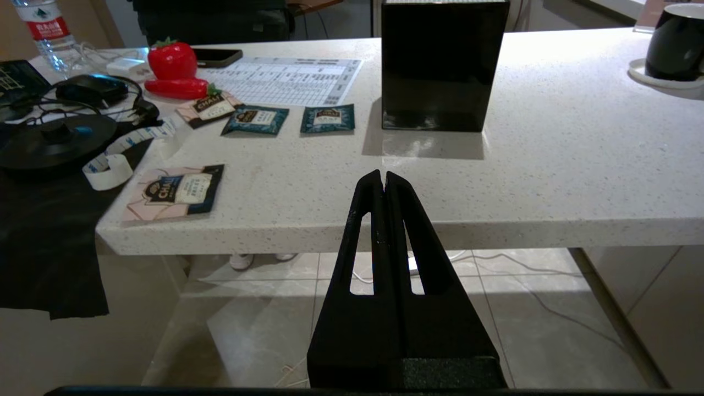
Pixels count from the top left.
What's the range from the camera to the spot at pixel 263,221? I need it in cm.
I'd estimate 32.9 cm.
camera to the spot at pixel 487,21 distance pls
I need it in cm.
37.7 cm from the camera.
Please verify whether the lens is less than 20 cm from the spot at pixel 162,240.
no
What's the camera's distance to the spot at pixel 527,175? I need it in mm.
The spot at pixel 527,175 sits about 391 mm away.
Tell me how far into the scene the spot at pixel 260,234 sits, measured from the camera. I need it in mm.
Depth: 325 mm.
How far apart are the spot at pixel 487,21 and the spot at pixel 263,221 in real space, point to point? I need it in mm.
I'd say 313 mm.
